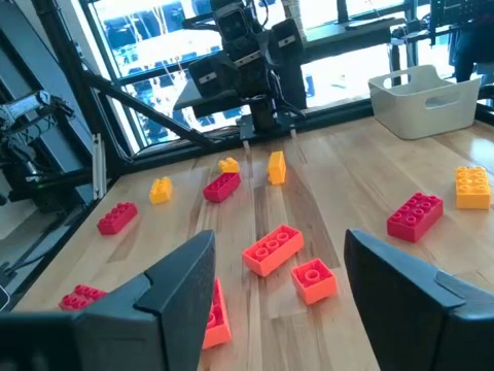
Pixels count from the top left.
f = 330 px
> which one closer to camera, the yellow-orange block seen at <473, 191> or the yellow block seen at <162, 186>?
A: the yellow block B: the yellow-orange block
B: the yellow-orange block
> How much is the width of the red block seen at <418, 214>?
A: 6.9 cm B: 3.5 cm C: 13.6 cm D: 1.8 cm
B: 3.5 cm
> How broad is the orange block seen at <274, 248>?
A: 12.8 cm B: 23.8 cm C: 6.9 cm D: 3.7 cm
D: 3.7 cm
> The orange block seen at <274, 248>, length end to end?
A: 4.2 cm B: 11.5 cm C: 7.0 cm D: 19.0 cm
C: 7.0 cm
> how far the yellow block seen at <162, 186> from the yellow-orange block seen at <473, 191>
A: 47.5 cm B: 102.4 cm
A: 47.5 cm
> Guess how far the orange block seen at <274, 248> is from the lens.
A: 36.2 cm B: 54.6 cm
A: 36.2 cm
